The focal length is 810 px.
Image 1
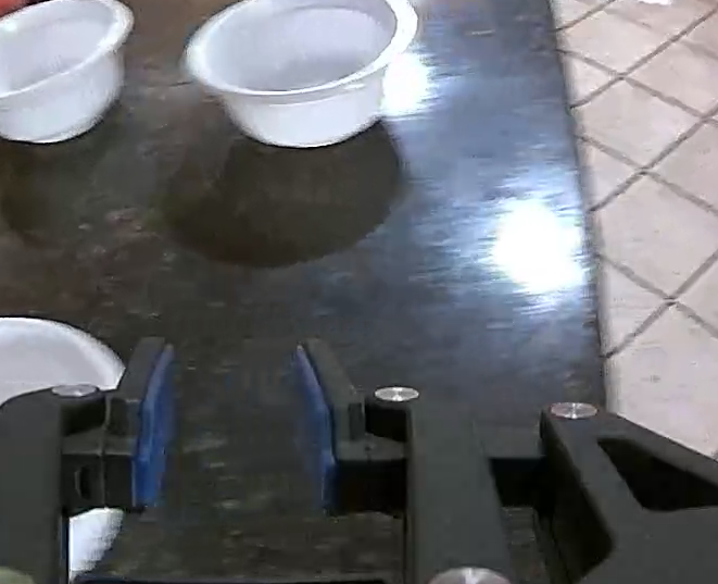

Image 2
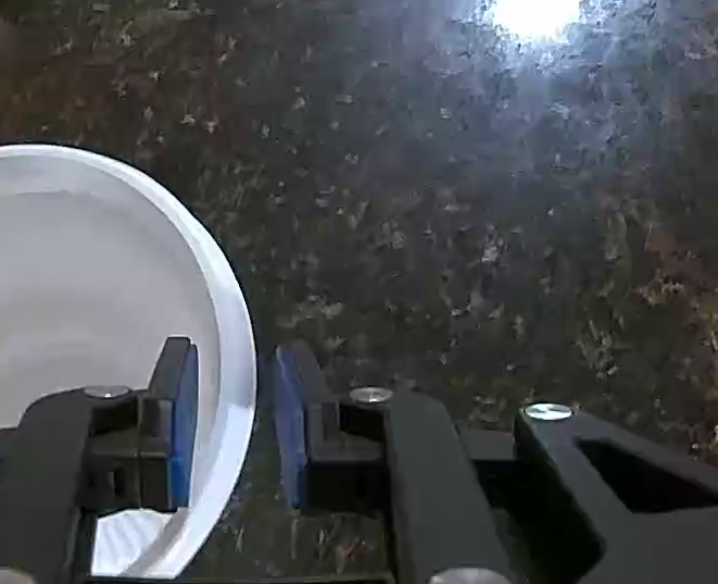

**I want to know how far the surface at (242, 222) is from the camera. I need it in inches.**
approx. 10.7 inches

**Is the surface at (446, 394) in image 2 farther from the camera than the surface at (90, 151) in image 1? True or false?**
false

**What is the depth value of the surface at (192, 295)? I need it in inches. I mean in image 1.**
approx. 15.9 inches

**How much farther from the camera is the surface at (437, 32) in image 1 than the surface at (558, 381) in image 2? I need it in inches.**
12.4 inches

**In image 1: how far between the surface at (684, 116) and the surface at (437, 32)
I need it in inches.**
approx. 70.3 inches

